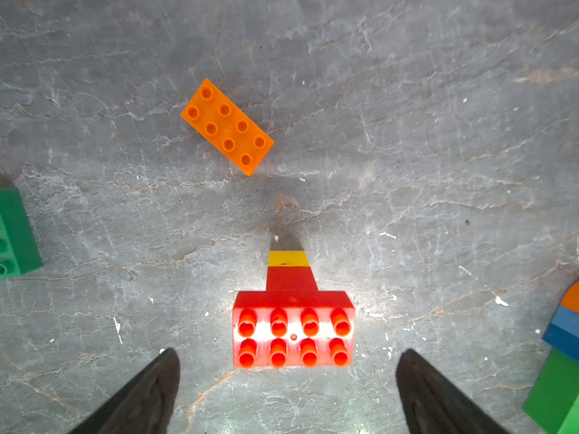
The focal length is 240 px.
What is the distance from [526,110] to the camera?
0.209 m

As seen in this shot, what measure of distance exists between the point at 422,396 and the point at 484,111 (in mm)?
225

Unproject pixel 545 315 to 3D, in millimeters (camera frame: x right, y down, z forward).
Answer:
(258, 93, 242)

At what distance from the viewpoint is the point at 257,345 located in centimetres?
12.4

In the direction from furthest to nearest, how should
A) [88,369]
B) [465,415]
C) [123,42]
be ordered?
[88,369] → [123,42] → [465,415]

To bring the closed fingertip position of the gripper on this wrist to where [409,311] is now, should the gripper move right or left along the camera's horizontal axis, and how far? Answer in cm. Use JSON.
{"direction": "right", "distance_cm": 11.5}

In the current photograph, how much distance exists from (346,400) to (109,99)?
1.090 feet

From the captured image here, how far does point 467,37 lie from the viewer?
19.7cm

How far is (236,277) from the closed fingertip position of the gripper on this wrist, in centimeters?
13.2

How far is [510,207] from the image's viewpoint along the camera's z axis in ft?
0.728

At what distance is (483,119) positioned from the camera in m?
0.208

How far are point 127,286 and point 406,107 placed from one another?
279mm

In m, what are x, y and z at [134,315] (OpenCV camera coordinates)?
(-0.140, 0.083, 0.217)

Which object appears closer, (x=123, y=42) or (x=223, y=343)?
(x=123, y=42)

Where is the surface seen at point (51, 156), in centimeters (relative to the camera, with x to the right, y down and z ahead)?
(-18.9, -4.5, 19.3)

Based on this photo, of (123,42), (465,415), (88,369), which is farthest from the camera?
(88,369)

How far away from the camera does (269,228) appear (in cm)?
21.2

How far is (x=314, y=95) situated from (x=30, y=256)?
0.262 metres

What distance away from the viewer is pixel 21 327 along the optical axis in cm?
21.3

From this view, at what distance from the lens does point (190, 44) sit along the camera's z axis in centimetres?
18.7

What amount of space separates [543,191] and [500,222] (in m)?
0.046

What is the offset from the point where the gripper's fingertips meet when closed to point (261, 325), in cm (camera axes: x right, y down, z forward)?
(-1.4, 0.0, 2.9)

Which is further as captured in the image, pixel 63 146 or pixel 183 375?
pixel 183 375

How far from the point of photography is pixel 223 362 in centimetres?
23.0

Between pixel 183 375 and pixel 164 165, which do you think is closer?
pixel 164 165

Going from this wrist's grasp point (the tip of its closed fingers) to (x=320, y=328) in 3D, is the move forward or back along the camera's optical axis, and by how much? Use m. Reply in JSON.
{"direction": "forward", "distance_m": 0.031}

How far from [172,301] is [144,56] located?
0.189 m
